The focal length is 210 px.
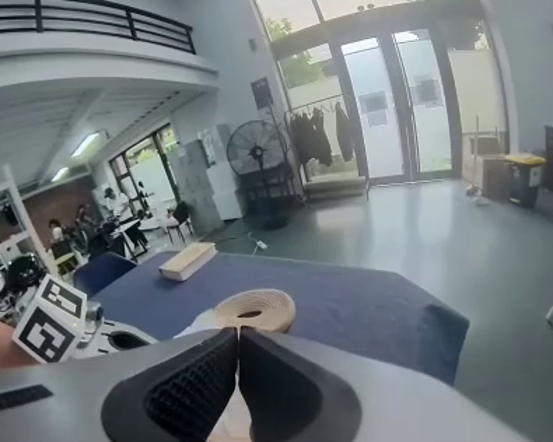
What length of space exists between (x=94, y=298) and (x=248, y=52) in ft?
12.352

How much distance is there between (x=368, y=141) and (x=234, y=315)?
3.503 metres

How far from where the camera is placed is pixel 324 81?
301.4 cm

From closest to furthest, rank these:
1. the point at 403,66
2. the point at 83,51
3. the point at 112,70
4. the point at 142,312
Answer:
the point at 142,312 → the point at 83,51 → the point at 112,70 → the point at 403,66

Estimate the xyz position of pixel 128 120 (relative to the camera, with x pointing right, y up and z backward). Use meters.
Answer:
(-3.004, 2.113, -3.443)

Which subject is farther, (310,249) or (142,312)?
(310,249)

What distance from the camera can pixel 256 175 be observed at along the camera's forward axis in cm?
345.5

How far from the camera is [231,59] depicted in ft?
9.625

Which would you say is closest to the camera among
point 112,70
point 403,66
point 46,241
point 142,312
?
point 142,312

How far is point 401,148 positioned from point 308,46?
7.116 feet

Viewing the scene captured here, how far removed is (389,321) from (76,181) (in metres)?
6.538

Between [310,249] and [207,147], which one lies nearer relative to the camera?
[310,249]

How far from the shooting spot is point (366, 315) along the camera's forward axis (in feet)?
1.542

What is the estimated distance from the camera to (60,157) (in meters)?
2.728

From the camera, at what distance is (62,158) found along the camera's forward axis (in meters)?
2.811

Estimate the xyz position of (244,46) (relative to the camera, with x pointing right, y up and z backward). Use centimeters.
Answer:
(-42.4, 282.5, -280.5)

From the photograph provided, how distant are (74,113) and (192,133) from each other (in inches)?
82.87

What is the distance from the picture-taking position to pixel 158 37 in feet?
7.289

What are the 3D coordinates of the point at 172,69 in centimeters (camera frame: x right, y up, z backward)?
(-134.5, 210.5, -228.0)

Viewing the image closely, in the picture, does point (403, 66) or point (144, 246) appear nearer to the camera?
point (403, 66)

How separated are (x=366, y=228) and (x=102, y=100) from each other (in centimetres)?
398.8

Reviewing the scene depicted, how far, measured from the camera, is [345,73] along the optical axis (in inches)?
113.14

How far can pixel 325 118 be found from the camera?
10.288 feet
